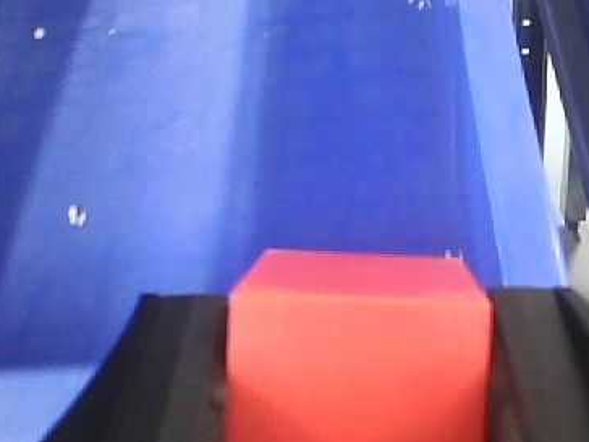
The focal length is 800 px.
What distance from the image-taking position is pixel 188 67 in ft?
1.678

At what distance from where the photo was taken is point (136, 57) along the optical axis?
52.4 cm

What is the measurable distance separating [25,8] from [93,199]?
192 mm

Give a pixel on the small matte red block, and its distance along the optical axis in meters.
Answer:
(358, 391), 0.103 meters

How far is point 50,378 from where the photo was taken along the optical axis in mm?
218

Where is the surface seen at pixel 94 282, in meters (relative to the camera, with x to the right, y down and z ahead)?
(-0.103, 0.031, 0.434)

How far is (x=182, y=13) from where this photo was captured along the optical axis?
1.778 feet

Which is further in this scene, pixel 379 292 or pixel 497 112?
pixel 497 112

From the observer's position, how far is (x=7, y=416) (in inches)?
8.43

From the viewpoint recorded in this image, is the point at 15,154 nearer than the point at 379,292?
No

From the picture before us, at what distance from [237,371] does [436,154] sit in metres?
0.349

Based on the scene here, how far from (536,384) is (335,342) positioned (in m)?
0.025

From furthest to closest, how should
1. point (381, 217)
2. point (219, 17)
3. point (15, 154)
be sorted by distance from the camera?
point (219, 17) → point (15, 154) → point (381, 217)

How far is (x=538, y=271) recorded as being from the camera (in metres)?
0.209

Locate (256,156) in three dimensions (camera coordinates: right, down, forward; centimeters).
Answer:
(-2.2, -3.7, 46.0)

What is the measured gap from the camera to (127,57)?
52.6cm

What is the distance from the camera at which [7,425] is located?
0.213m

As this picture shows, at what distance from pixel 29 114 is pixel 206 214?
148 mm
